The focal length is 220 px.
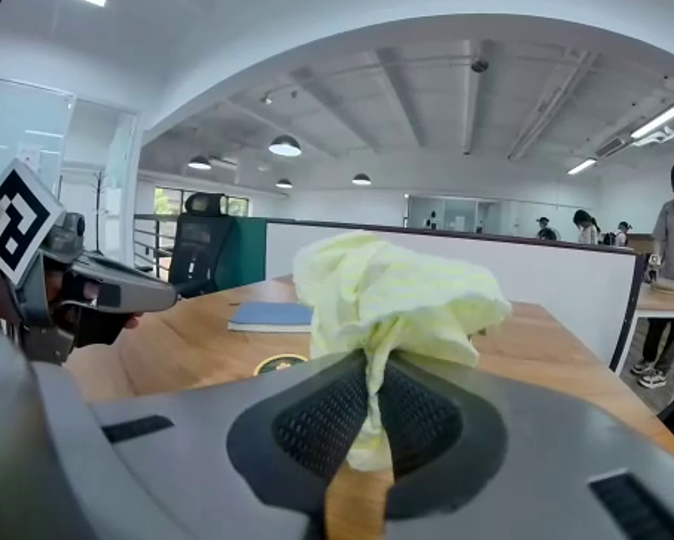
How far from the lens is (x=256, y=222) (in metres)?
1.38

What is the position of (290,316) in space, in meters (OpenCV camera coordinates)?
(-0.107, 0.107, 0.525)

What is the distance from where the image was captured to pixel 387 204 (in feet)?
16.74

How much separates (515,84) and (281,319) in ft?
14.64

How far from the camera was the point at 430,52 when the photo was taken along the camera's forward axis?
208.3 cm

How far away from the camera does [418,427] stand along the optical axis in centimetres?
7.6

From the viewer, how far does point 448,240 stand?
2.665ft

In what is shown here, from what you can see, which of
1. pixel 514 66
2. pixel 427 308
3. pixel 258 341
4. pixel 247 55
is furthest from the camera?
pixel 514 66

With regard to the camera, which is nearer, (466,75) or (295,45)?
(295,45)

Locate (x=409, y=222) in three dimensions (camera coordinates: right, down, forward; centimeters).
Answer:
(171.1, -111.0, 503.3)

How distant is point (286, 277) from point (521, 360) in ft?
2.66

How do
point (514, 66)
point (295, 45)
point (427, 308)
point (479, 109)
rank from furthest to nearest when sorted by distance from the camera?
point (479, 109), point (514, 66), point (295, 45), point (427, 308)

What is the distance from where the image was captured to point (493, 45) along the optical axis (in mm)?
1613

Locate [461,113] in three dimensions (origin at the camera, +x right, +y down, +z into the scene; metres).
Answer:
(2.403, -3.061, 3.357)

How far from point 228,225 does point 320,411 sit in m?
1.61

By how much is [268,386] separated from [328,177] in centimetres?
590.1

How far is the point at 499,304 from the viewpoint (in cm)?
9.2

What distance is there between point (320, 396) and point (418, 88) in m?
4.47

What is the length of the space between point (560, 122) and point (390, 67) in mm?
3459

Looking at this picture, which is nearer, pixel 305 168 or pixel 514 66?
pixel 514 66

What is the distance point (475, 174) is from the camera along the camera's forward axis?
435.7 cm

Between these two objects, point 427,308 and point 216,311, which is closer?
point 427,308

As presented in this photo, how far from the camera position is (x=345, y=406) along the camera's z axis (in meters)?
0.09
